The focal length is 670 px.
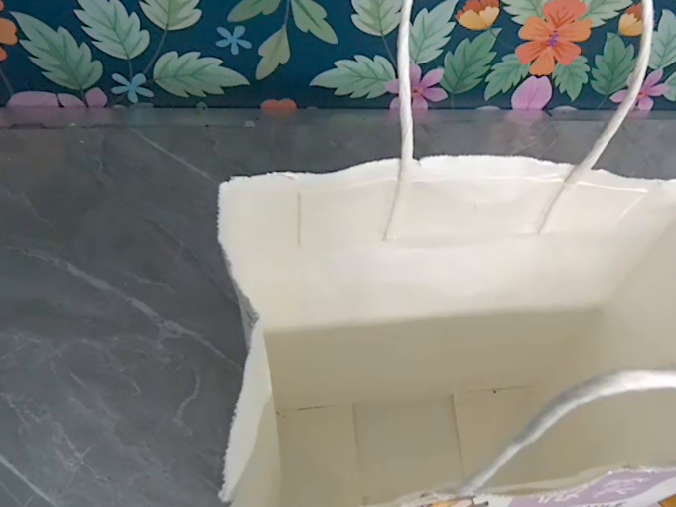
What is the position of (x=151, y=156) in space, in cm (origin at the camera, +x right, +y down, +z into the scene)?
(-15.0, -7.5, 60.0)

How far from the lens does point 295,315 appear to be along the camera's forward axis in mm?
352

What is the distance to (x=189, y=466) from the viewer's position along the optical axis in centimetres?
47.3

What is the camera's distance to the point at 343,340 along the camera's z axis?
39.1cm

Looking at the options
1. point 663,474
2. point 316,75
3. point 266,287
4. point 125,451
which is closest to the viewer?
point 663,474

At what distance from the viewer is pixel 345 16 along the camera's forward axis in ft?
1.905

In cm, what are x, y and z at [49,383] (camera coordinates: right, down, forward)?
(-19.3, 8.5, 49.9)

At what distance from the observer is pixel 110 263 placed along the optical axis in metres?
0.548

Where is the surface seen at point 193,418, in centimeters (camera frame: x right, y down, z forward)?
(-9.7, 10.9, 49.0)

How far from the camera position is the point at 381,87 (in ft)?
2.113

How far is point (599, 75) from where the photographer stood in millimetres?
649

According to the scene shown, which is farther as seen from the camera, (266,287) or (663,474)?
(266,287)

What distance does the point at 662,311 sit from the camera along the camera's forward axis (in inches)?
12.10

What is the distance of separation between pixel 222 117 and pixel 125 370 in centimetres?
23.9

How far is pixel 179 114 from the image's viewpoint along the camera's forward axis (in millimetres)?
638

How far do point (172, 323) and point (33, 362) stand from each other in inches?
3.62

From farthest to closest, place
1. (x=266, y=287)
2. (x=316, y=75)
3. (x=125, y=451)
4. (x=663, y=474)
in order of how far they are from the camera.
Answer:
(x=316, y=75) > (x=125, y=451) > (x=266, y=287) > (x=663, y=474)

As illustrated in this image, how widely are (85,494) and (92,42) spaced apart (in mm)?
332

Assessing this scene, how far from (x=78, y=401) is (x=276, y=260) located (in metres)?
0.259

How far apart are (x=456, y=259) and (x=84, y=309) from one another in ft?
1.036

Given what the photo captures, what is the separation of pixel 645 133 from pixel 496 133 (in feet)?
0.534
